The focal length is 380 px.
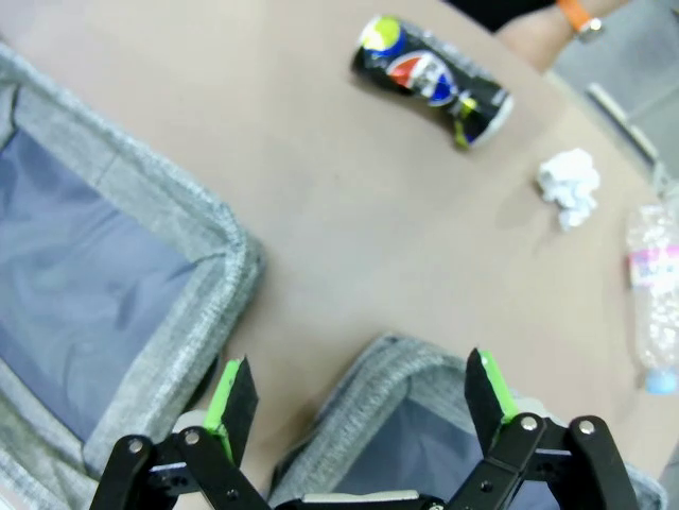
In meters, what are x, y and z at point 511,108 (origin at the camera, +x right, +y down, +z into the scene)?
(0.146, -0.130, 0.289)

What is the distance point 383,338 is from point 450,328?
0.160 ft

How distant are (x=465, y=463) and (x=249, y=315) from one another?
0.184m

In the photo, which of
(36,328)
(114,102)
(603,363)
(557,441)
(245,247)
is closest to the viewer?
(557,441)

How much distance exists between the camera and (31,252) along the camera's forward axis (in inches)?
8.89

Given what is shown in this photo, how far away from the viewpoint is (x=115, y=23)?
0.848 feet

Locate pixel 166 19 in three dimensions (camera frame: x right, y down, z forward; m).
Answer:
(-0.146, -0.207, 0.264)

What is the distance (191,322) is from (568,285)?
280 millimetres

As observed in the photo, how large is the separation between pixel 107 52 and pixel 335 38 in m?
0.194

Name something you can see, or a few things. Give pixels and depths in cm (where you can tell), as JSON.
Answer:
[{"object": "clear plastic bottle", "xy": [657, 281]}, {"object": "crushed dark-blue can", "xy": [430, 80], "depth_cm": 23.3}, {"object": "white paper wad", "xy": [570, 184], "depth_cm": 25.6}]

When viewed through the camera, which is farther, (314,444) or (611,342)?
(611,342)

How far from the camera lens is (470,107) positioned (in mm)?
231

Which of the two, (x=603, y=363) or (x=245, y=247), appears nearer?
(x=245, y=247)

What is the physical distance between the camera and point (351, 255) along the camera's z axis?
0.847ft

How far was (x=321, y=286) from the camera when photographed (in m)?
0.253

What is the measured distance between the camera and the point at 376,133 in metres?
0.270

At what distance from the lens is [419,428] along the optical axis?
0.800 feet

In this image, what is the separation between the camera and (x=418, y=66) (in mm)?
232
